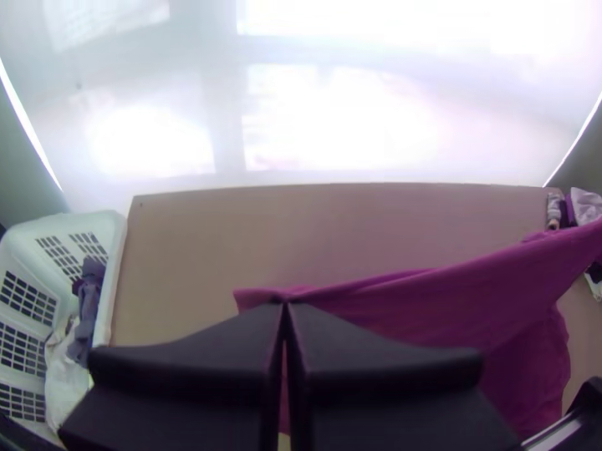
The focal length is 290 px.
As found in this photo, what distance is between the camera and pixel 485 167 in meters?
0.856

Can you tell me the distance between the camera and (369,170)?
0.822 metres

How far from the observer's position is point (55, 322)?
0.531 metres

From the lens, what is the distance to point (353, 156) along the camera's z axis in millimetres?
774

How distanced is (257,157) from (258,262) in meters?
0.381

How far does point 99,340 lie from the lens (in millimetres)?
317

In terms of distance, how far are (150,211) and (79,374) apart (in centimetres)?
39.1

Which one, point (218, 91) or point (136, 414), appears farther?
point (218, 91)

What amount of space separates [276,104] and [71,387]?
778mm

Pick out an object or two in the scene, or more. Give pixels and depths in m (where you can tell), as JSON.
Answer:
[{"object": "white basket", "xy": [53, 292], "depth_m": 0.552}, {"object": "magenta-looking t-shirt", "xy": [438, 310]}]

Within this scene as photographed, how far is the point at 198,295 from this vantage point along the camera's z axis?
401 millimetres

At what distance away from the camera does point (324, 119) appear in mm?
669

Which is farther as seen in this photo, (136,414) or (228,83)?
(228,83)

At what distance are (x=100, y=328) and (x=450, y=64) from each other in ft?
2.945

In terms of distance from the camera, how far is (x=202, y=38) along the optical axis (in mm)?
465

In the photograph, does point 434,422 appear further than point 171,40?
No

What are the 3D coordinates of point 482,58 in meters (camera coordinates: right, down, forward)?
(0.479, -0.432, 0.545)

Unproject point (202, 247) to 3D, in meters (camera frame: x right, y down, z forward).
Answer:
(-0.159, 0.036, 0.450)
